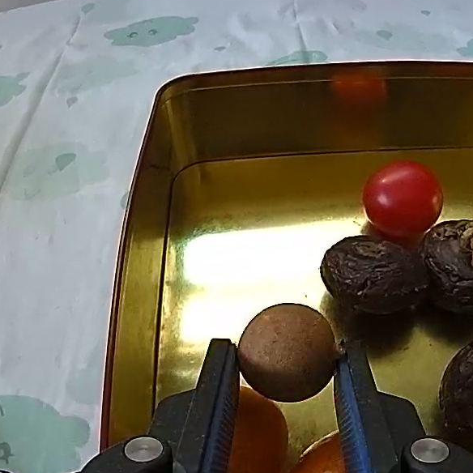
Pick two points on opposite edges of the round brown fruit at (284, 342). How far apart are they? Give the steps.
Actual size: about 2.3 cm
Edge pixels: (275, 305), (299, 400)
Apparent size = sqrt((299 - 275)^2 + (400 - 305)^2) = 98 px
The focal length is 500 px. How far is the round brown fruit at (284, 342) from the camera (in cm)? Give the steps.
Distance = focal length * actual size / apparent size = 500 * 2.3 / 98 = 11.7 cm
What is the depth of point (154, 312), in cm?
17.0
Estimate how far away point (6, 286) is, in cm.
18.8
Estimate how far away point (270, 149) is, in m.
0.228
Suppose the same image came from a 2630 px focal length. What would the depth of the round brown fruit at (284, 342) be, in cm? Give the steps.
Distance = focal length * actual size / apparent size = 2630 * 2.3 / 98 = 61.7 cm
